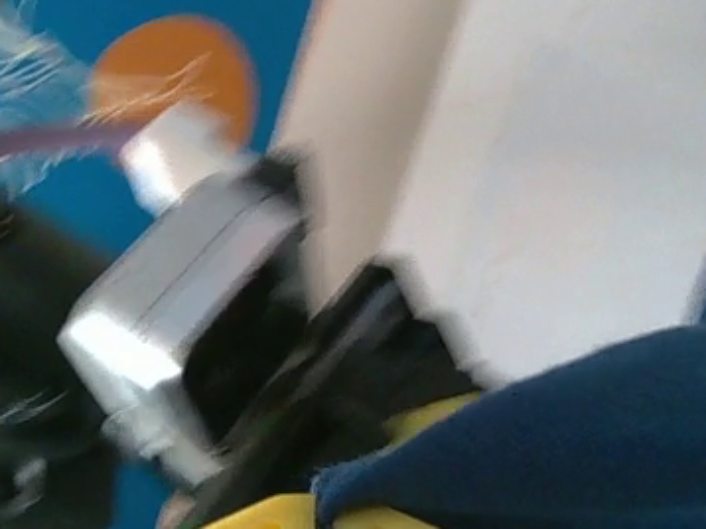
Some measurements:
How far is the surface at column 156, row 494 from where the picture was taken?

about 84.1 centimeters

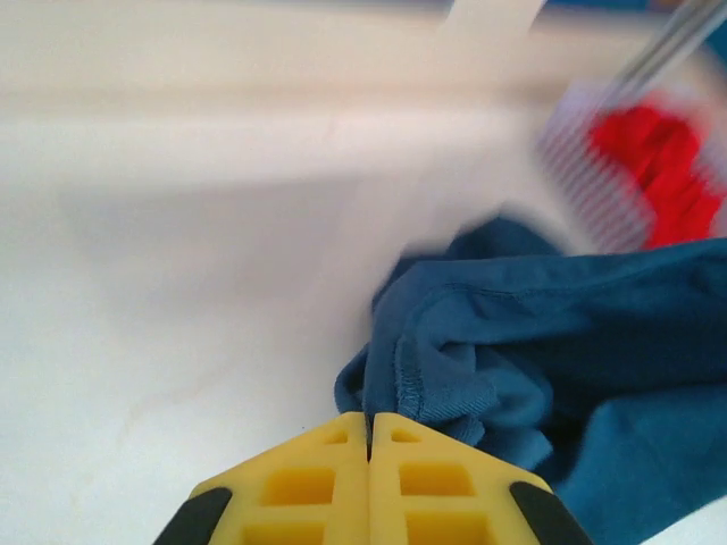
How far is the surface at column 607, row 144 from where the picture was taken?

about 51.0 centimeters

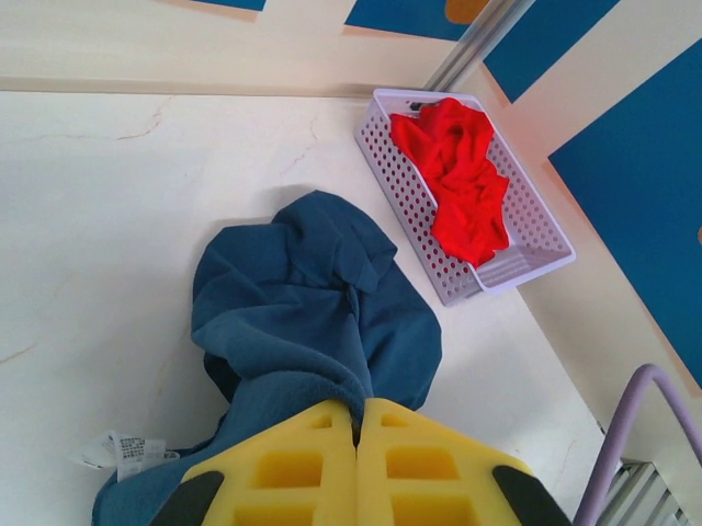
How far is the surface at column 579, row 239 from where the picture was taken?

about 68.5 centimeters

